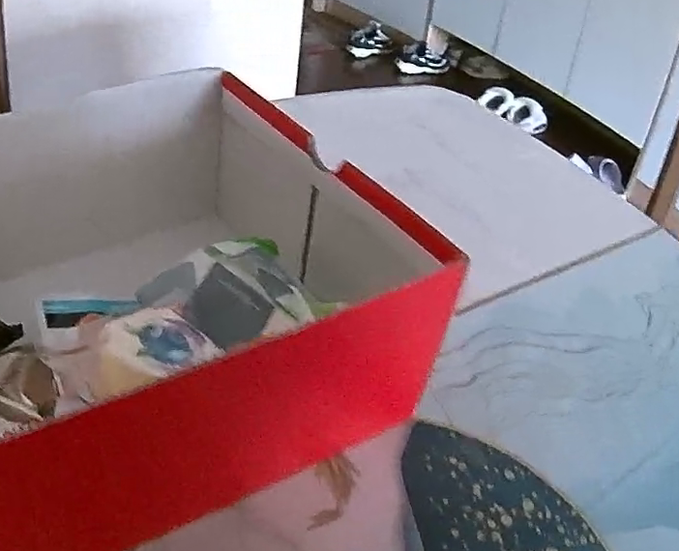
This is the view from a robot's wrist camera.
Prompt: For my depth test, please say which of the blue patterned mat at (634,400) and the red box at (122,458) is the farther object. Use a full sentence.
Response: Between the blue patterned mat at (634,400) and the red box at (122,458), the more distant from the lens is the blue patterned mat.

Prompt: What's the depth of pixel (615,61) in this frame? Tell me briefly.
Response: From the lens, pixel (615,61) is about 213.3cm away.

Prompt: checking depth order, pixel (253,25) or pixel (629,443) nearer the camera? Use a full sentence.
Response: Between pixel (253,25) and pixel (629,443), the one that comes first in depth is pixel (629,443).

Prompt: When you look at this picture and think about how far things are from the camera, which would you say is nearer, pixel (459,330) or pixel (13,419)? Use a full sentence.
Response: Between pixel (459,330) and pixel (13,419), the one that comes first in depth is pixel (13,419).

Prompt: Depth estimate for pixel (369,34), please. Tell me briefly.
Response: In this image, the depth of pixel (369,34) is roughly 280.5cm.

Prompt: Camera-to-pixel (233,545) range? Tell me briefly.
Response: The camera depth at pixel (233,545) is 30.2cm.

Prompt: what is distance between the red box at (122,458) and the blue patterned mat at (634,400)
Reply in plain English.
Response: Straight-line distance, the red box at (122,458) to the blue patterned mat at (634,400): 32.4cm.

